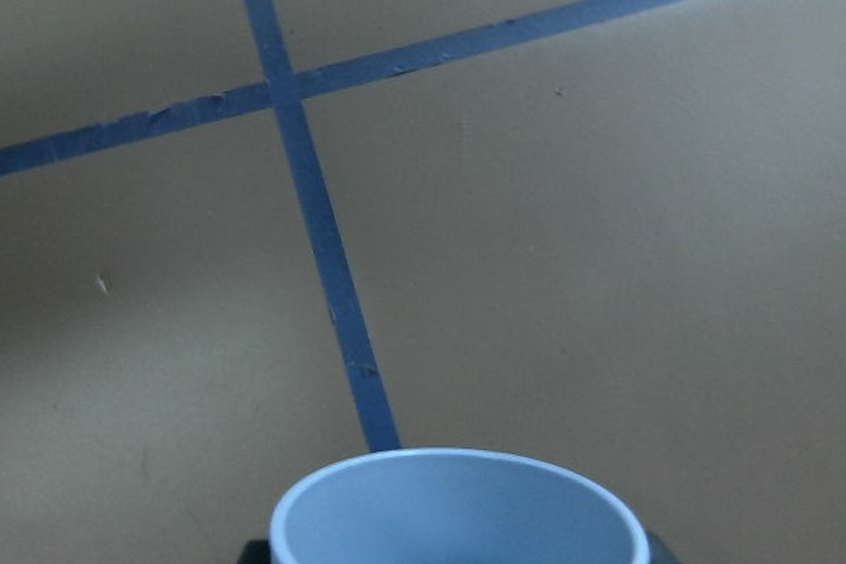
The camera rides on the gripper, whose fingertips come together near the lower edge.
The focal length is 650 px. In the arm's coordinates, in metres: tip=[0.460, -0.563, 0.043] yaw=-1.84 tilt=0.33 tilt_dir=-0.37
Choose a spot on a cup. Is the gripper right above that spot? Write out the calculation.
Cup: at (429, 554)
Spot straight below the gripper: (447, 560)
Error right in the image ~ -0.005 m
Error up in the image ~ 0.002 m
Image right, in the arm's axes = (cos(yaw), sin(yaw)) = (cos(-1.84), sin(-1.84)) = (-0.266, -0.964)
Image up, in the arm's axes = (-sin(yaw), cos(yaw)) = (0.964, -0.266)
Move = error right * image right + error up * image up = -0.005 * (-0.266, -0.964) + 0.002 * (0.964, -0.266) = (0.003, 0.004) m
Target = tip + move = (0.460, -0.563) + (0.003, 0.004) = (0.463, -0.559) m
Length of the move = sqrt(0.003**2 + 0.004**2) = 0.005 m
Lined up (within 0.02 m)? 0.005 < 0.02, so yes
